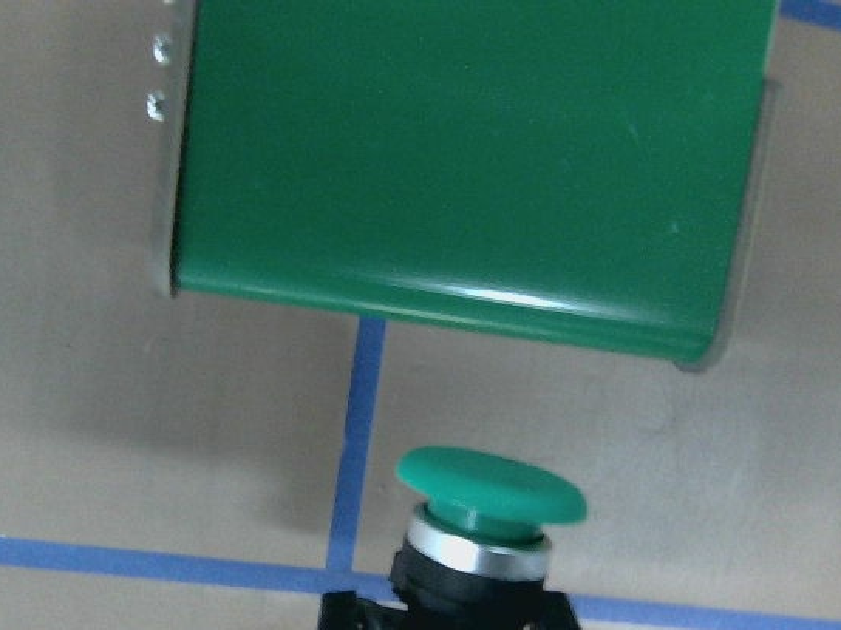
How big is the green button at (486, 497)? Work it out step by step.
Physical span: about 4.1 cm
Edges: (400, 478), (581, 518)
Span in pixels = sqrt((581 - 400)^2 + (518 - 478)^2) = 185 px
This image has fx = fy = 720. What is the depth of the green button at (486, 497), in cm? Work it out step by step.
Depth = focal length * physical span / span in pixels = 720 * 4.1 / 185 = 16.0 cm
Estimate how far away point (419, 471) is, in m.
0.16
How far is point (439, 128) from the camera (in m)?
0.19
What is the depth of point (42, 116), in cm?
23.6
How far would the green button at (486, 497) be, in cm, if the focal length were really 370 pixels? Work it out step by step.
Depth = focal length * physical span / span in pixels = 370 * 4.1 / 185 = 8.2 cm
